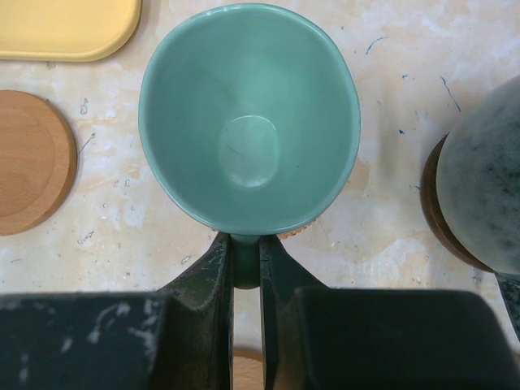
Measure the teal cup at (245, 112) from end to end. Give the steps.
Real span ~ 9.3 cm
Edge pixels: (170, 32), (331, 203)
Span in the image = sqrt((331 - 170)**2 + (203 - 32)**2) = 235 px
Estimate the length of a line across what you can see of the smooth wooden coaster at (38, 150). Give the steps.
Real span ~ 7.7 cm
Edge pixels: (38, 98), (38, 223)
Span in the image = 223 - 98 = 125 px
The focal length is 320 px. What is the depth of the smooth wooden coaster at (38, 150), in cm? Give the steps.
Depth = focal length * real span / span in the image = 320 * 7.7 / 125 = 19.7 cm
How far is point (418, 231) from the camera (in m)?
0.182
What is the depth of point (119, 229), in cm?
18.9
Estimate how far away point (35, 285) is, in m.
0.187
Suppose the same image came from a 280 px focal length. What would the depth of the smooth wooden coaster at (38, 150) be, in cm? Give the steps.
Depth = focal length * real span / span in the image = 280 * 7.7 / 125 = 17.2 cm
